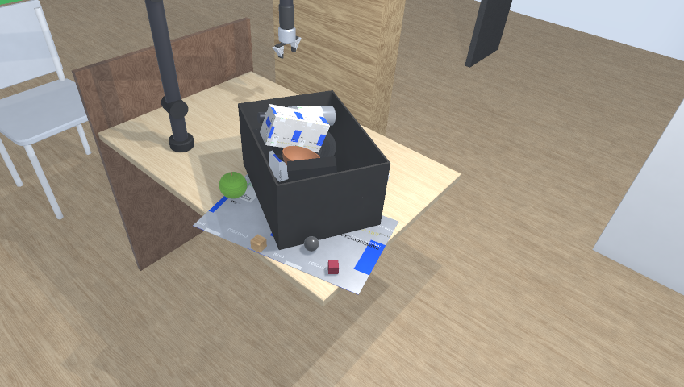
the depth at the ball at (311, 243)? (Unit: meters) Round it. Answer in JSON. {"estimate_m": 1.2}
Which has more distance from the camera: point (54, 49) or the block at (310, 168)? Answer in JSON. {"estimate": "point (54, 49)"}
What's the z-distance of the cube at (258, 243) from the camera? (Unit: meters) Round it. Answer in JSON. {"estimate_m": 1.2}
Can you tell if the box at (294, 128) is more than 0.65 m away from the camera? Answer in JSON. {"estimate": true}
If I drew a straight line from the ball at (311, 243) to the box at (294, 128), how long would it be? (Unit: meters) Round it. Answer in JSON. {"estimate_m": 0.3}
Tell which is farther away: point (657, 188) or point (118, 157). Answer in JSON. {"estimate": "point (657, 188)"}
